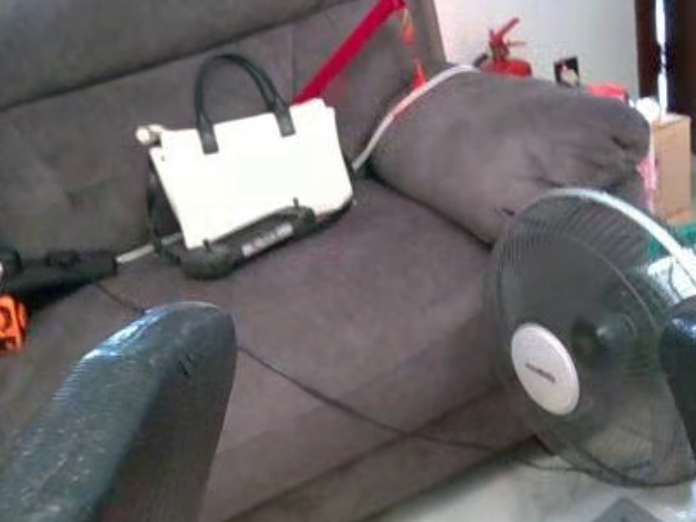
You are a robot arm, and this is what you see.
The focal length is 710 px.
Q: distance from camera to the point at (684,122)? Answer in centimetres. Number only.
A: 124
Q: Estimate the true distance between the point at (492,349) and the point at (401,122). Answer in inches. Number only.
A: 20
